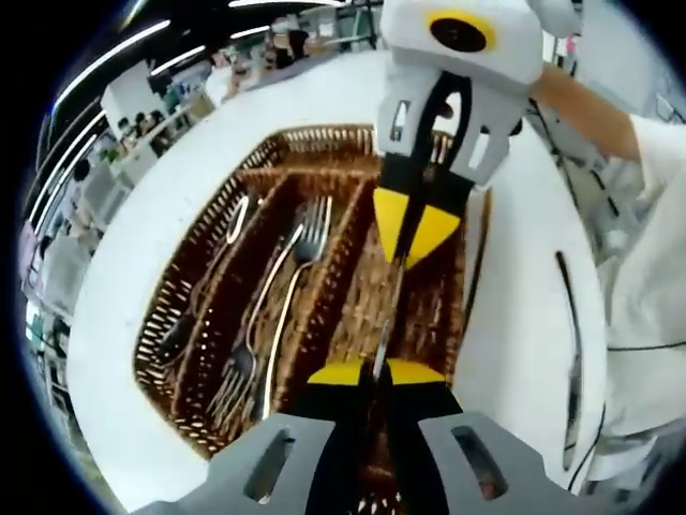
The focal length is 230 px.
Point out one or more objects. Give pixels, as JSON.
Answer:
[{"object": "wicker tray", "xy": [159, 313]}, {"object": "white table", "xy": [113, 268]}, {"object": "thin metal knife", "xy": [388, 311]}]

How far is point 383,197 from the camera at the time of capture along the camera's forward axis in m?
0.12

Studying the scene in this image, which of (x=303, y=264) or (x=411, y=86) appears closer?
(x=411, y=86)

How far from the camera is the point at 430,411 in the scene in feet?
0.21

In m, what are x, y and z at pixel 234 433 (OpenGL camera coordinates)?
(-0.106, -0.136, -0.121)

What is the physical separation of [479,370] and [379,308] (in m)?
0.09

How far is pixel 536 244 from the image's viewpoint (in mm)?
190

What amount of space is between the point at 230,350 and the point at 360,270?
0.13m

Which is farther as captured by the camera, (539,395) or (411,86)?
(539,395)

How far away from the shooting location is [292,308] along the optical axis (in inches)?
6.90

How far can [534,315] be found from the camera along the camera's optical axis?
0.16 meters

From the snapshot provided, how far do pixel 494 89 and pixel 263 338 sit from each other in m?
0.23

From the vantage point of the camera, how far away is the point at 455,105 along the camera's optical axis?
1.221ft

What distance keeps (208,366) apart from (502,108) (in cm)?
26.3

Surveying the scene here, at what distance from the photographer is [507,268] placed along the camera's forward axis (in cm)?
18.2

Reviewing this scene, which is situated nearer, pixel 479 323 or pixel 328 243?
pixel 479 323

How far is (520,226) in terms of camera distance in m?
0.20

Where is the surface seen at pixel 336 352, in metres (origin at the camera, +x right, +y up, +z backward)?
(-0.022, -0.064, -0.156)
